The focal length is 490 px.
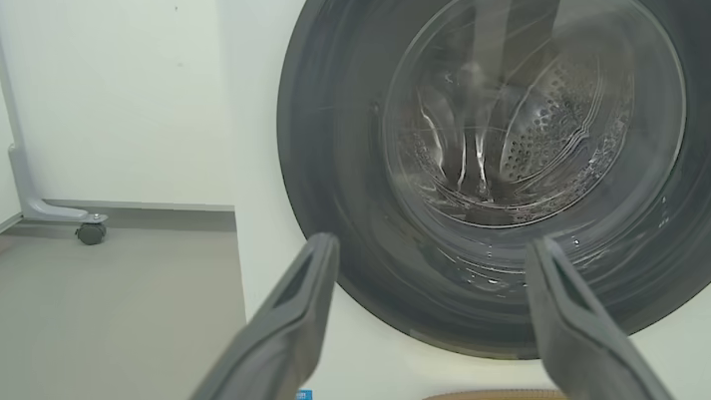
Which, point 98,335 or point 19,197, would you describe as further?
point 19,197

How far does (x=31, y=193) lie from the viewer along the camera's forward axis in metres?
1.239

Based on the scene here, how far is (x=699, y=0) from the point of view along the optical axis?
0.364 meters

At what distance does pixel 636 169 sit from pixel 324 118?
320 mm

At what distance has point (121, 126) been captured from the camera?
1.180m

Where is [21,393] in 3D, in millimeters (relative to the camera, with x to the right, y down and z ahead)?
(-486, 283, 790)

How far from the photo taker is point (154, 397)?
77.6 cm

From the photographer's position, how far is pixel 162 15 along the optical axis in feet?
3.467

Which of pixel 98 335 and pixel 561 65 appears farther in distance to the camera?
pixel 98 335

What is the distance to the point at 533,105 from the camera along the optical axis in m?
0.476

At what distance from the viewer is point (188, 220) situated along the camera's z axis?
1304 millimetres

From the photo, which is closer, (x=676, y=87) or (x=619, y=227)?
(x=676, y=87)

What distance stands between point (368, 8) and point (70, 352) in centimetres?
78.1

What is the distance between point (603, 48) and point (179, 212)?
1.158 m

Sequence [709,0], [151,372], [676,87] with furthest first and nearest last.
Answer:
1. [151,372]
2. [676,87]
3. [709,0]

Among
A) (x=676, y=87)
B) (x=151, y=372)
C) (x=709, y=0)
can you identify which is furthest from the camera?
(x=151, y=372)

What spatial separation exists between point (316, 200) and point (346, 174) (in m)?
0.036

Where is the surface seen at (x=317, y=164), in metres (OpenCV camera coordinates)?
(-0.033, -0.032, 0.447)

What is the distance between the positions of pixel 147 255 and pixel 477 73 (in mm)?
935

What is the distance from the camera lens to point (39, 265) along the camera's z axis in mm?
1125

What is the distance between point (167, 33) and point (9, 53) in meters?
0.338

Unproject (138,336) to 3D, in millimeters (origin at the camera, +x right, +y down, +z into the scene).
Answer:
(-366, 232, 902)

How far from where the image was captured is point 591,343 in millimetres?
74
